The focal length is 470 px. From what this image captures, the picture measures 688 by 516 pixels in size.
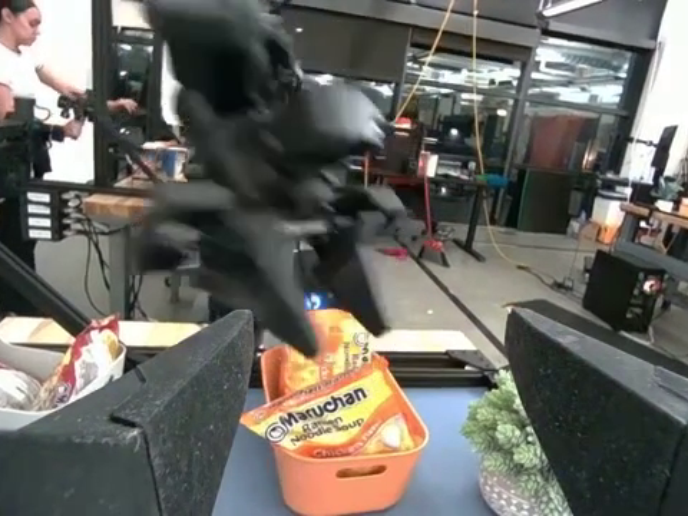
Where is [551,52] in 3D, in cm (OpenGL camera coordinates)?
(207.6, 206.3, -462.1)

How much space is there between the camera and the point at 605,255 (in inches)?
133.11

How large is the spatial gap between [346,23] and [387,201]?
4269 mm

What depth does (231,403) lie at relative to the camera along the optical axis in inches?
3.61

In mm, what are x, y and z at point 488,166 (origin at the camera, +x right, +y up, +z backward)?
(1481, 938, -4785)

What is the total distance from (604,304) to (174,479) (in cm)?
381.7

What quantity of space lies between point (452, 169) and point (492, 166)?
2.084 ft

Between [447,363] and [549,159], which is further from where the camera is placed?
[549,159]

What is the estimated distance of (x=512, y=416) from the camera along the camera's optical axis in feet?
1.407

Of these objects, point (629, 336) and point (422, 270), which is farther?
point (422, 270)

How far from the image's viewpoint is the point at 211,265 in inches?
9.71

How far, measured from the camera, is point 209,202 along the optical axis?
0.701 ft

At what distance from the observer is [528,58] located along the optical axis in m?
4.501

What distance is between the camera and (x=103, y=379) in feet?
1.536

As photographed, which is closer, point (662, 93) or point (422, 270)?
point (422, 270)

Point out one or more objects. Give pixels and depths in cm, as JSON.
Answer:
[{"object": "tray", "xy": [334, 492], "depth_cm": 41.4}]

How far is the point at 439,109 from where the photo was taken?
14.913ft

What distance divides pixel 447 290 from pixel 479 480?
3202mm
